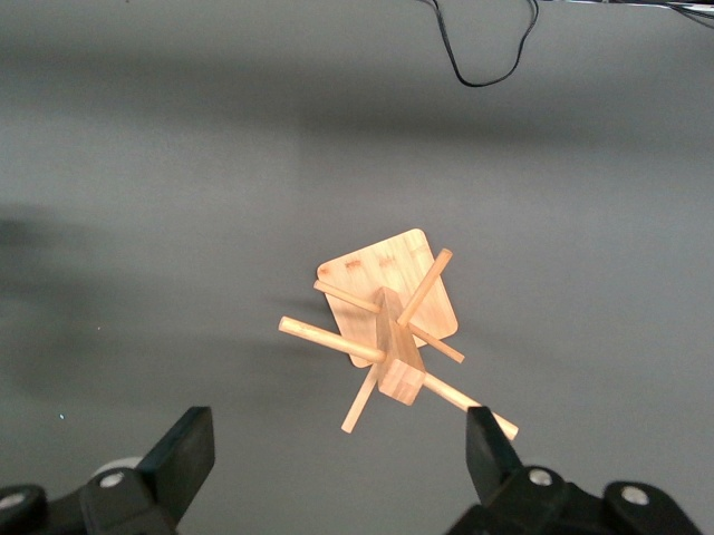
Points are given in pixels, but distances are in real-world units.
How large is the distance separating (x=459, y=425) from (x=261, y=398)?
0.30 m

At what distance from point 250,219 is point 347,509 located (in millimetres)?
467

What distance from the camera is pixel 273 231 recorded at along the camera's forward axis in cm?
62.8

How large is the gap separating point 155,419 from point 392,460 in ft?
1.20

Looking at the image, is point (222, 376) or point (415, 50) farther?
point (222, 376)

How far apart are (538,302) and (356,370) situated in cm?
28.4

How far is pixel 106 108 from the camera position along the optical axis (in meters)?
0.62

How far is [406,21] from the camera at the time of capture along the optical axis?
59.9 cm

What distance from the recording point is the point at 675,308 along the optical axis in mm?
620

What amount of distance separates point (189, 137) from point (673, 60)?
0.69 metres

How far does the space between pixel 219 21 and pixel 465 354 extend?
1.954ft

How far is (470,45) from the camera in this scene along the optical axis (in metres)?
0.60

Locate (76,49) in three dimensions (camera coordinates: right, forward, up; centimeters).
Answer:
(-40.8, 61.5, 31.6)

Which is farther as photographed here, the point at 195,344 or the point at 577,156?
the point at 195,344

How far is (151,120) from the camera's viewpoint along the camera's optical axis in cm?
62.0

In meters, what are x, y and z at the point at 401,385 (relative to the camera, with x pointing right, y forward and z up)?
(0.026, 0.279, -0.075)

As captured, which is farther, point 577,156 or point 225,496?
point 225,496

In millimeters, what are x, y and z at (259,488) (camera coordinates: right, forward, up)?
(-155, 661, -339)

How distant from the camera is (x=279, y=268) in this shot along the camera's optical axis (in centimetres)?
63.2

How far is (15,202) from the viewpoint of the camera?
25.02 inches

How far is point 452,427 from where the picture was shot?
64.4cm
